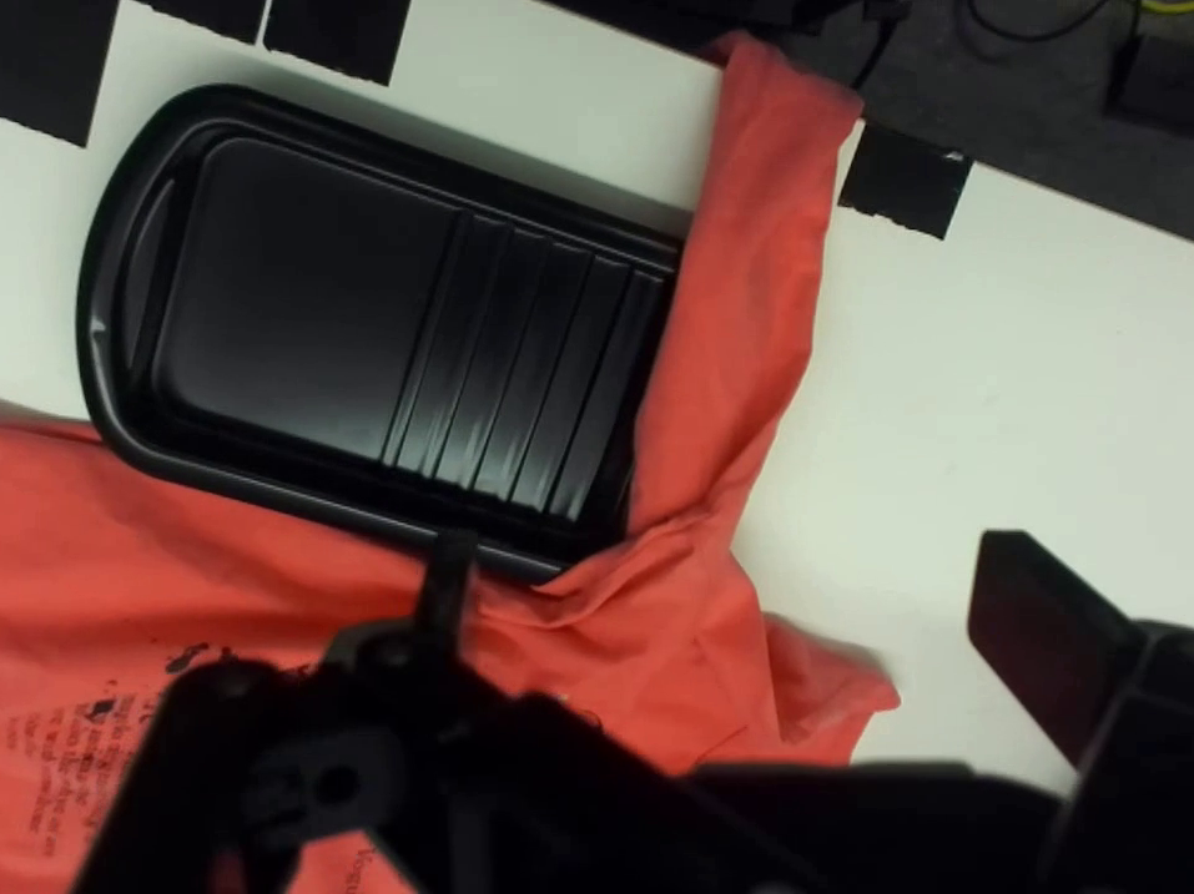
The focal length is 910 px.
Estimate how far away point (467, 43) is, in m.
0.358
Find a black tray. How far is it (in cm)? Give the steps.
Pixel: (312, 294)
Opposite edges: (316, 520), (421, 150)
Size in pixels = √((421 − 316)² + (520 − 150)²) = 385 px
Real size ≈ 15.3 cm
Depth = focal length × real size ÷ size in pixels = 910 × 15.3 ÷ 385 = 36.2 cm
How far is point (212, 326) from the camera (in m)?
0.381
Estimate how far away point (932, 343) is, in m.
0.402
